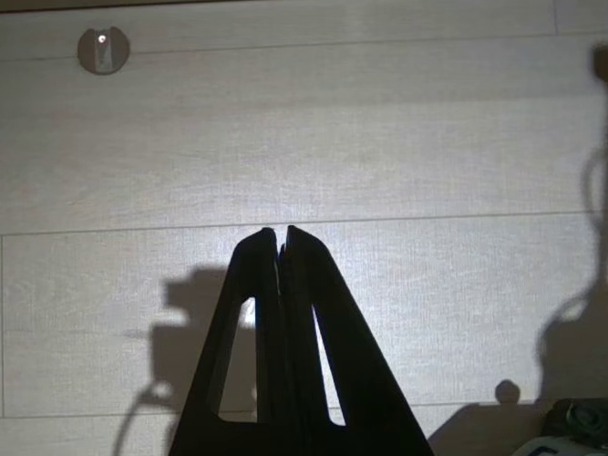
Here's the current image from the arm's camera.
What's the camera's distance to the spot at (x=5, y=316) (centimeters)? Approximately 59.7 cm.
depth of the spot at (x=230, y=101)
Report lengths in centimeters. Approximately 65.0 cm.
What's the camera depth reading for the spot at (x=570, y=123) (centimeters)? Approximately 68.2 cm.
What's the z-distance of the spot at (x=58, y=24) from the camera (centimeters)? Approximately 64.1 cm.
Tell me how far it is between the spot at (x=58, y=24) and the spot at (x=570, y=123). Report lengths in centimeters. Approximately 56.2 cm.
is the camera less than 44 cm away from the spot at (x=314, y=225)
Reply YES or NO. NO.
